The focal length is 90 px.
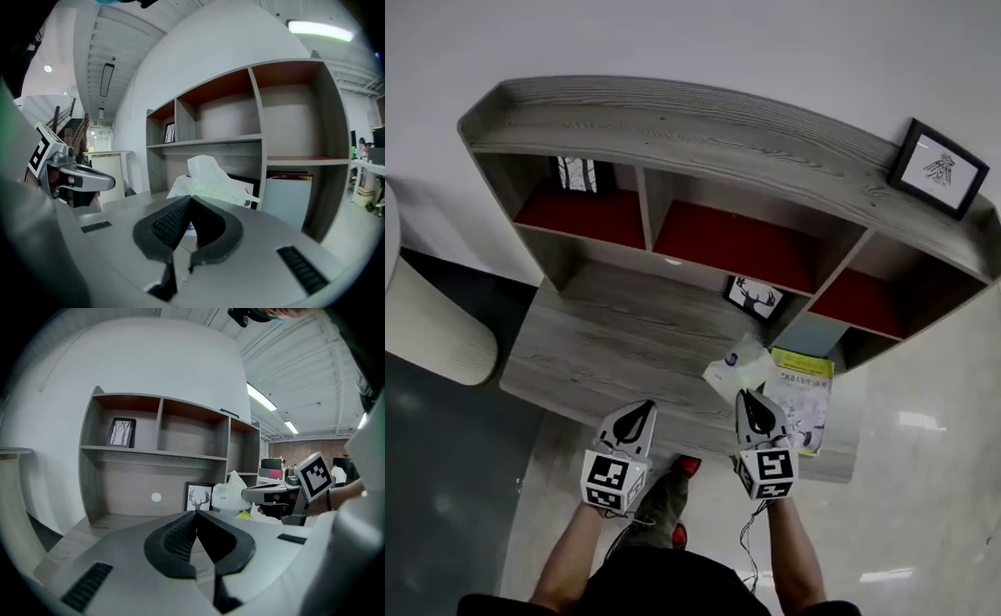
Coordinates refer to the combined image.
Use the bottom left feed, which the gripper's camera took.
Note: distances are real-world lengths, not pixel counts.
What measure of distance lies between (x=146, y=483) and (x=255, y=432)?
69.5cm

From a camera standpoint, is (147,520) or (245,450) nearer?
(147,520)

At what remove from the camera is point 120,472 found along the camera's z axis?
368 mm

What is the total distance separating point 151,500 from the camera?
1.373 feet

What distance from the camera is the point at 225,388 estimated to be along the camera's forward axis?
53.3 centimetres

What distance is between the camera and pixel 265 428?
123.61 inches

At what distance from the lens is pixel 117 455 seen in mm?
351

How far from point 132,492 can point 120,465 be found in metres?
0.143

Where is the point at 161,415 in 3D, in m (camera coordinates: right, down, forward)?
(-0.131, -0.199, 0.356)

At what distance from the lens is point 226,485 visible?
8.71 inches

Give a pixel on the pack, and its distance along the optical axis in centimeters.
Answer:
(231, 494), 21.3 centimeters

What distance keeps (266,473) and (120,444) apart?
282.6cm

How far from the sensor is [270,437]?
364.9 cm

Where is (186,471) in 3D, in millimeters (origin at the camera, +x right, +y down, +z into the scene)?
(-34, 47, 469)

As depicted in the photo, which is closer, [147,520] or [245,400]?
[147,520]

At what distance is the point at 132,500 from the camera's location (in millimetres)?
388

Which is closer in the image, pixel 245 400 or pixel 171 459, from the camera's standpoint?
pixel 171 459

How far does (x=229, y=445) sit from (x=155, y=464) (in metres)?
0.352
